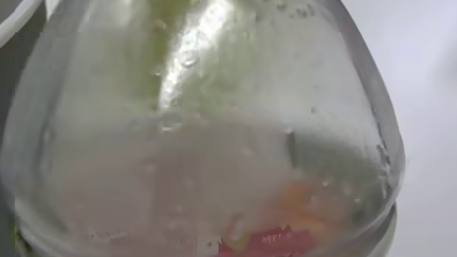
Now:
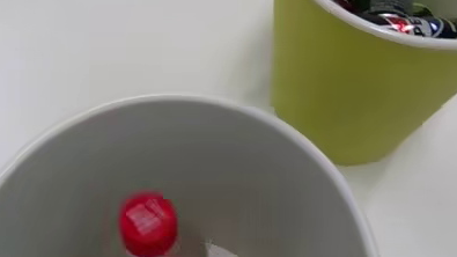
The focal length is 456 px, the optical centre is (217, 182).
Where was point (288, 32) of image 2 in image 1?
out of view
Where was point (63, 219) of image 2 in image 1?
out of view
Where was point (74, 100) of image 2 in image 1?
out of view
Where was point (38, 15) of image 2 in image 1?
out of view
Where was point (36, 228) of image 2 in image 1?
out of view
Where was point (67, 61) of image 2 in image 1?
out of view
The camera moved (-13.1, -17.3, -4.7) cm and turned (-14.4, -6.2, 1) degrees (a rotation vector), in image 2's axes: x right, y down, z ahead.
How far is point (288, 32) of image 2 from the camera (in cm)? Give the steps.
Same point in image 1: out of view, so can't triangulate
Depth ≈ 34.5 cm
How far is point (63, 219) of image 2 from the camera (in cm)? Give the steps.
Same point in image 1: out of view, so can't triangulate
Depth ≈ 29.8 cm
